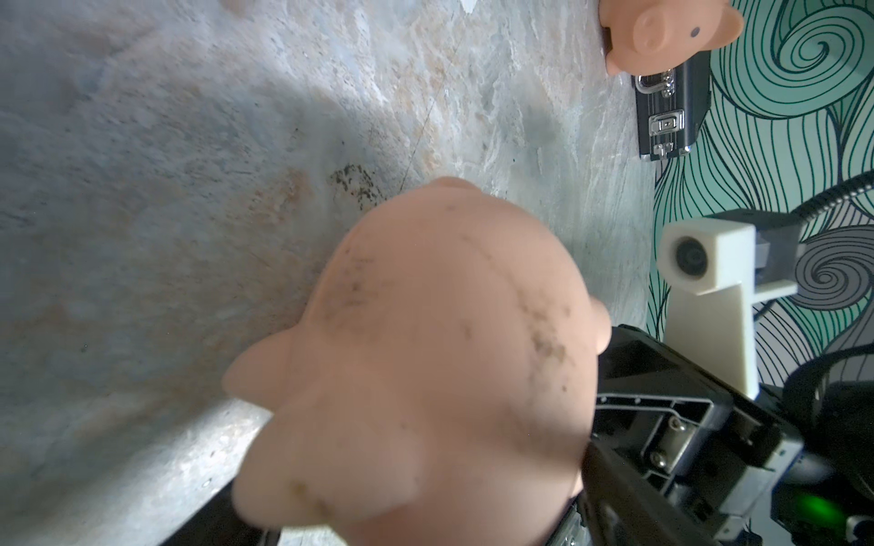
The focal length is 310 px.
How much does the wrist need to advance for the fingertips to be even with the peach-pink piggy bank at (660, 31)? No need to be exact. approximately 30 cm
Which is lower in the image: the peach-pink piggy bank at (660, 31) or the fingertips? the fingertips
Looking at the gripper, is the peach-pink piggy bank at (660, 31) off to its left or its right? right
